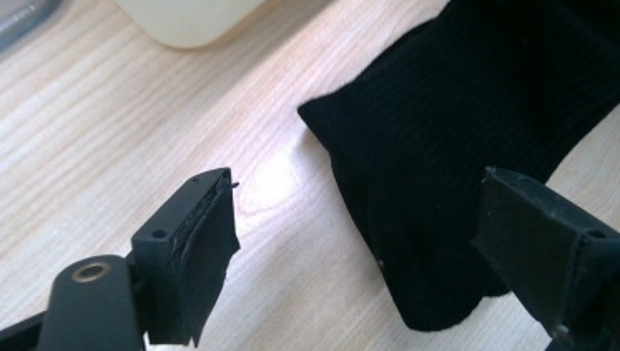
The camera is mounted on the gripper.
Input: Find the distance between the sock at pixel 466,120 and the point at 183,95. [millimeters]
Don't guess: give "N/A" if it isn't shown.
Output: 131
Input: Tell me the distance between the point at 67,55 and the point at 590,54. [millimeters]
Output: 243
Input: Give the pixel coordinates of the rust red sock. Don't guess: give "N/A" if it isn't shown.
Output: N/A
